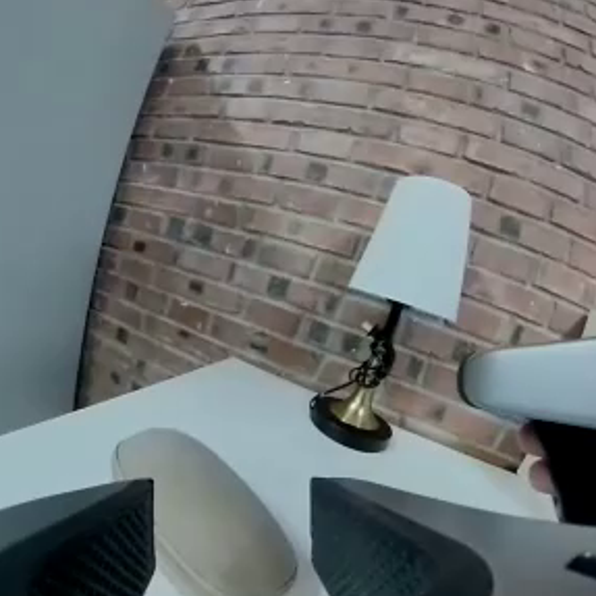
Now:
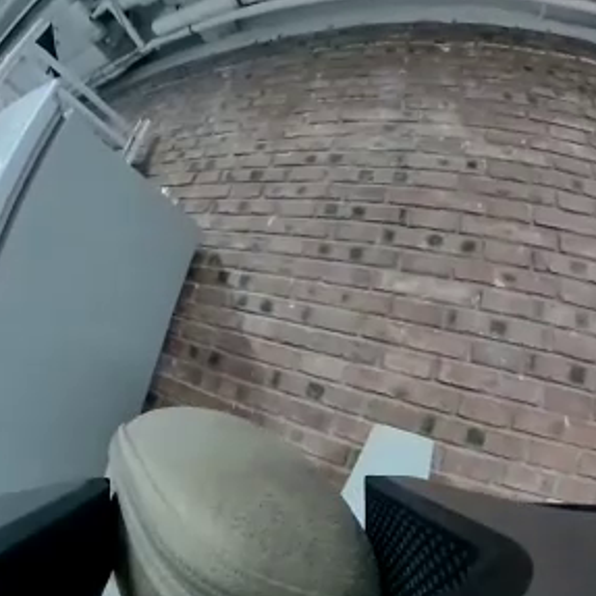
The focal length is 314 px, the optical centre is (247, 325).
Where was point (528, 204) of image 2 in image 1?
[556, 6]
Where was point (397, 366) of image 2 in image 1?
[416, 140]
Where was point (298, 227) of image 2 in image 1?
[293, 5]
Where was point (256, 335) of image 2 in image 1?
[243, 118]
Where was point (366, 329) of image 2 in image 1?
[378, 101]
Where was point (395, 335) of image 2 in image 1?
[413, 107]
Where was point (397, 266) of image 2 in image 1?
[413, 40]
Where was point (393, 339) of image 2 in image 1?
[410, 112]
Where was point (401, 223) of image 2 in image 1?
[416, 1]
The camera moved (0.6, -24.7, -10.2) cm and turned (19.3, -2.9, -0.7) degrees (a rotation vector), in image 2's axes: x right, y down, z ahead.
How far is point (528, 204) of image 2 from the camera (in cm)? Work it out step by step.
Same point in image 1: (556, 6)
Lens distortion: too large to triangulate
Estimated depth ≈ 58.8 cm
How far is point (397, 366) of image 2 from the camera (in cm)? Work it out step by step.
Same point in image 1: (416, 140)
Lens distortion: too large to triangulate
Estimated depth ≈ 65.6 cm
